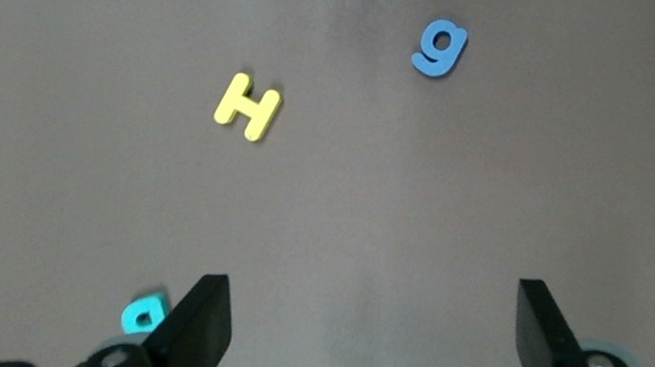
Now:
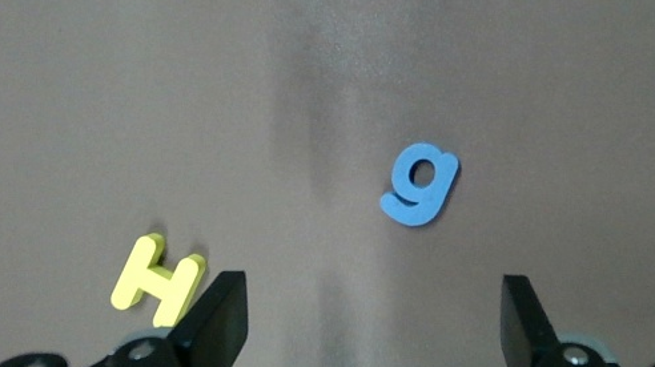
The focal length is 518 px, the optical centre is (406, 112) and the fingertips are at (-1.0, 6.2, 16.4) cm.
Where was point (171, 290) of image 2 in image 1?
[258, 111]
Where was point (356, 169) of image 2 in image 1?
[394, 36]
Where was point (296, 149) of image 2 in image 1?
[352, 19]
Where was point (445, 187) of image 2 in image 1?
[457, 51]
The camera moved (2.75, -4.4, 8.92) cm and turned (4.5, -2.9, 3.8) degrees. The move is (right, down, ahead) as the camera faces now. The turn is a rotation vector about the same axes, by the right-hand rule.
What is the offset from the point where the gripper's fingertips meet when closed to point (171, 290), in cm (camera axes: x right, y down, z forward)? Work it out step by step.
Same point in image 1: (258, 111)
Lens distortion: small
Corrected for the turn = (258, 111) rotated by (-4.5, 2.9, -3.8) degrees = (287, 160)
Shift in y = 160 - 290 = -130 px
Pixels from centre = 160 - 112 = 48 px
Depth = (focal length × move down - pixels from centre × move ahead) / shift = (518 × (-4.4) - 48 × 8.92) / (-130) = (-2279.2 - 428.16) / (-130) = -2707.36 / (-130) = 20.8 cm
Right of the camera ≈ -9.5 cm
Down from the camera ≈ 7.3 cm
Offset = (right, down, depth) - fingertips = (-9.5, 7.3, 20.8) - (-1.0, 6.2, 16.4) = (-8.5, 1.1, 4.4) cm
Would the fingertips close on that exact spot? no
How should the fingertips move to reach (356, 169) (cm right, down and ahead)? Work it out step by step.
Same point in image 1: (394, 36)
Lens distortion: small
Corrected for the turn = (394, 36) rotated by (-4.5, 2.9, -3.8) degrees = (417, 77)
Shift in y = 77 - 169 = -92 px
Pixels from centre = 77 - 112 = -35 px
Depth = (focal length × move down - pixels from centre × move ahead) / shift = (518 × (-4.4) - (-35) × 8.92) / (-92) = (-2279.2 - (-312.2)) / (-92) = -1967 / (-92) = 21.4 cm
Right of the camera = (x - centre x) × depth / focal length = (356 - 406) × 21.4 / 518 = -2.1 cm
Down from the camera = (y - centre y) × depth / focal length = (169 - 112) × 21.4 / 518 = 2.4 cm
Offset = (right, down, depth) - fingertips = (-2.1, 2.4, 21.4) - (-1.0, 6.2, 16.4) = (-1.1, -3.8, 5.0) cm
Would the fingertips close on that exact spot? no
